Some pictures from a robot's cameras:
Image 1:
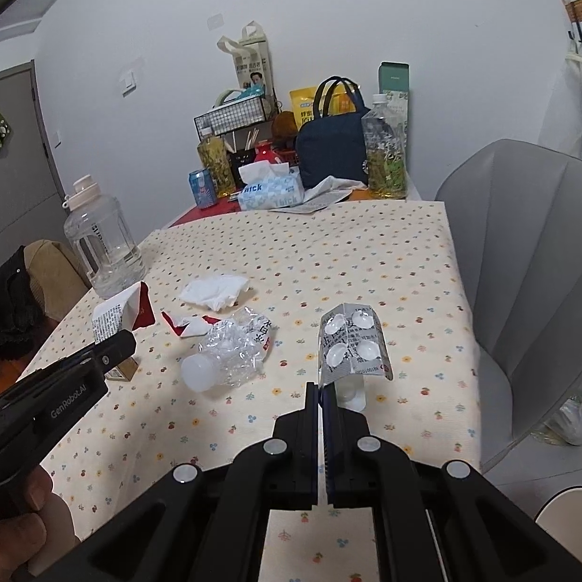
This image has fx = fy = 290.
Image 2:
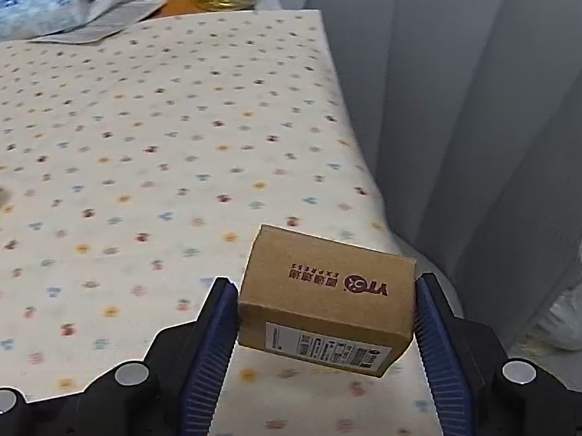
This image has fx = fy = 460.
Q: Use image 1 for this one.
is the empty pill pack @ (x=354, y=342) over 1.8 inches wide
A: no
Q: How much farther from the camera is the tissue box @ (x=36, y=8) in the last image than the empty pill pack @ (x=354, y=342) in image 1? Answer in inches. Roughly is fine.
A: 13 inches
